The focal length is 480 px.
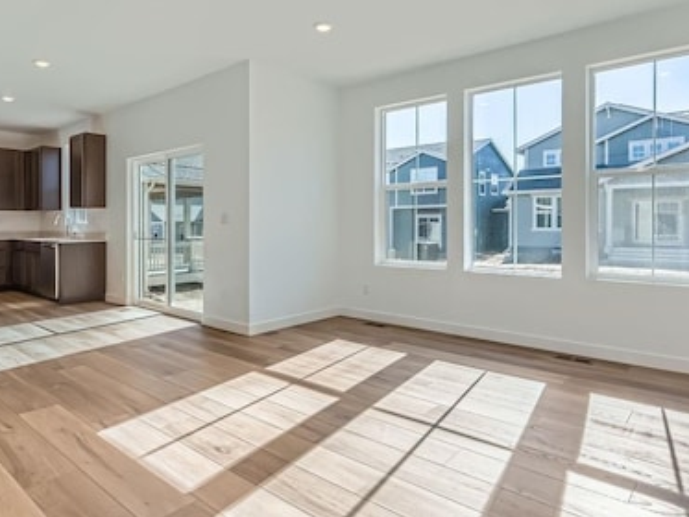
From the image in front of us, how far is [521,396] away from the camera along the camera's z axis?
3354 mm

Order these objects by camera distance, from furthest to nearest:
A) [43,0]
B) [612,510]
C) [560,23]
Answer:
1. [560,23]
2. [43,0]
3. [612,510]

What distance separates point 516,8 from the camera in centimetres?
362

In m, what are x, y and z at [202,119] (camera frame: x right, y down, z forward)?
(-1.64, -1.60, 5.24)

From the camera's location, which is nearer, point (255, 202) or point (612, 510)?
point (612, 510)

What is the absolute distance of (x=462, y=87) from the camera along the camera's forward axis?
4.81m

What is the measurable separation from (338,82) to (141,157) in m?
2.82

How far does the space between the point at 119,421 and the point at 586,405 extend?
2907mm

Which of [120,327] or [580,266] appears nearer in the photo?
[580,266]

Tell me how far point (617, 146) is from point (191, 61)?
4.02m

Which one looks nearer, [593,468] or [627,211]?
[593,468]

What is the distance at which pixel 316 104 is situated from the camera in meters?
5.50

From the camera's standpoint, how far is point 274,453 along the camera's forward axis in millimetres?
2515

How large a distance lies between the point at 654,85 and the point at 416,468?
11.6 feet

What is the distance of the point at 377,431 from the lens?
2799 mm

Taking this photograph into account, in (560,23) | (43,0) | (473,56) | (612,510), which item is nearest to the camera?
(612,510)

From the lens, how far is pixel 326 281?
19.0 feet

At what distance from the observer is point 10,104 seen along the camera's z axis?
612 centimetres

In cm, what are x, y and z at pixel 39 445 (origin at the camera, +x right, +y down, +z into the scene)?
(-163, 99, 249)

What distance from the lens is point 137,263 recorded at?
6385mm

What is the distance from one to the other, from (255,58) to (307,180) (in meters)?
1.45

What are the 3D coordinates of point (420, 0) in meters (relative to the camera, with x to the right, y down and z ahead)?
(0.54, -1.90, 3.45)

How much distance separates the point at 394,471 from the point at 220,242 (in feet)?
11.1
